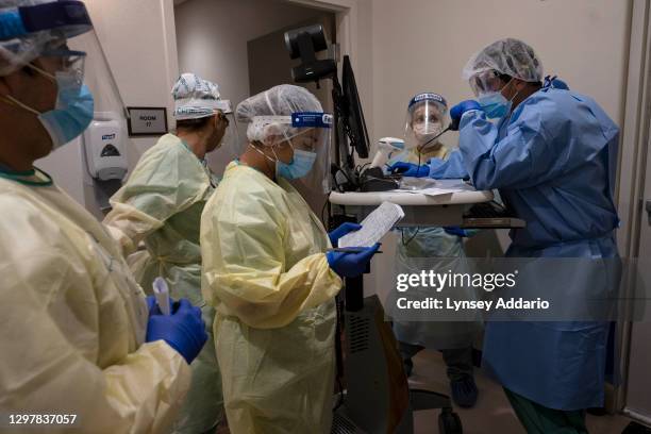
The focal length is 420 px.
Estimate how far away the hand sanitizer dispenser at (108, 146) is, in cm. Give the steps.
Opposite edges: (101, 111), (109, 180)
Actual size ≈ 28.9 cm
Apparent size = √((109 − 101)² + (180 − 111)²) = 69 px
Depth = focal length × actual size / apparent size = 420 × 28.9 / 69 = 175.9 cm
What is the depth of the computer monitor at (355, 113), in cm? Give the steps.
Opposite edges: (343, 55), (366, 158)
Actual size ≈ 39.1 cm
Apparent size = √((366 − 343)² + (158 − 55)²) = 106 px
Depth = focal length × actual size / apparent size = 420 × 39.1 / 106 = 154.9 cm
